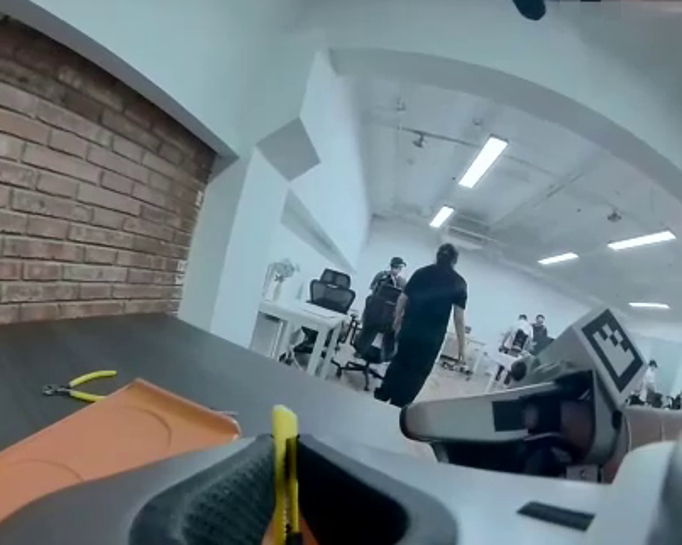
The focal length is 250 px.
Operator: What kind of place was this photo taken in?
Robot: An open office or workshop
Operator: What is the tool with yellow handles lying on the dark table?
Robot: A pair of pliers or cutters
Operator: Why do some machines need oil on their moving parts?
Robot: Oil reduces friction, so the parts move smoothly and wear out more slowly.
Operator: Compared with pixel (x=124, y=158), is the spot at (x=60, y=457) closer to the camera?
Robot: yes
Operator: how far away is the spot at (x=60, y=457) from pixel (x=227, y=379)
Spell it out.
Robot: thirty-seven centimetres
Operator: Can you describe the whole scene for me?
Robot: A dark table beside a brick wall holds a yellow-handled tool and a flat orange item, with gripper parts and a yellow cutter in the foreground. Behind it is a bright white room with desks, office chairs and ceiling lights. Several people are in the room, including one in dark clothes facing away from the camera.
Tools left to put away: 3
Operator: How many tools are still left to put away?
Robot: There are 3 tools left to put away.
